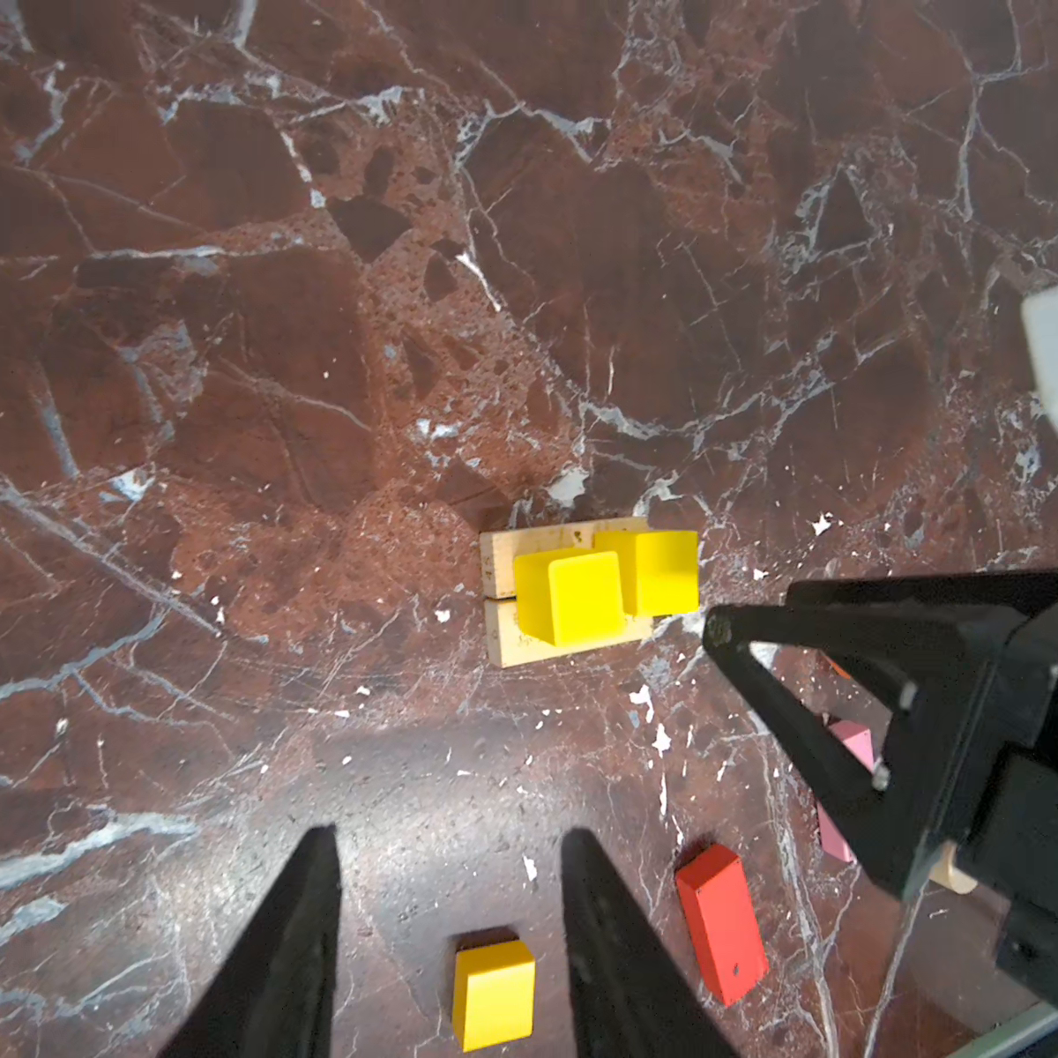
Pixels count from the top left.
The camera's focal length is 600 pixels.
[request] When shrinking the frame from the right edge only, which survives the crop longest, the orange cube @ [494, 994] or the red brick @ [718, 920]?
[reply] the orange cube
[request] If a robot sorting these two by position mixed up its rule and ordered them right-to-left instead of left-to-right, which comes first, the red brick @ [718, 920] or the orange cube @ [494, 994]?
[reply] the red brick
